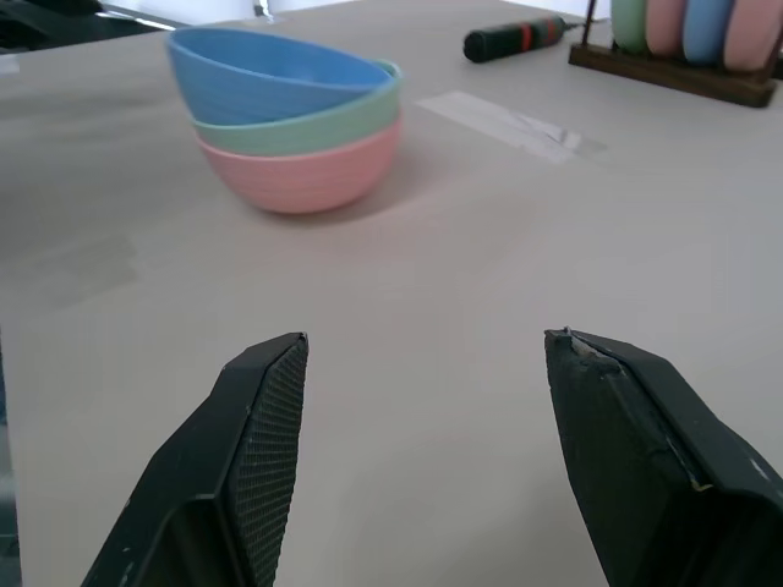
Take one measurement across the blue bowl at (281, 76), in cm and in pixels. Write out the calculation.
Actual size ~ 12.9 cm
Endpoints: (175, 76), (389, 76)
Size in the image = 389 - 175 = 214 px
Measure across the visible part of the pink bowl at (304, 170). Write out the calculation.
Actual size ~ 10.4 cm
Endpoints: (222, 179), (391, 161)
Size in the image = sqrt((391 - 222)**2 + (179 - 161)**2) = 170 px
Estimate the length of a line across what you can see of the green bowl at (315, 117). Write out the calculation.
Actual size ~ 10.8 cm
Endpoints: (218, 148), (398, 91)
Size in the image = sqrt((398 - 218)**2 + (148 - 91)**2) = 189 px
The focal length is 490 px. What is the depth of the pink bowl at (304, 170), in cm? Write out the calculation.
Distance from the camera = focal length * actual size / size in the image = 490 * 10.4 / 170 = 30.0 cm
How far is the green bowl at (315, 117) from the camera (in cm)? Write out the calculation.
Distance from the camera = focal length * actual size / size in the image = 490 * 10.8 / 189 = 28.0 cm
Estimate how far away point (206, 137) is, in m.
0.278
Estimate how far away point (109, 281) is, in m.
0.275
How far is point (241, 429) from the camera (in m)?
0.064
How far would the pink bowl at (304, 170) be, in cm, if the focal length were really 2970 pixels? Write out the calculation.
Distance from the camera = focal length * actual size / size in the image = 2970 * 10.4 / 170 = 181.7 cm
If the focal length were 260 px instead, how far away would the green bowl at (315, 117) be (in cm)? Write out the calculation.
Distance from the camera = focal length * actual size / size in the image = 260 * 10.8 / 189 = 14.9 cm
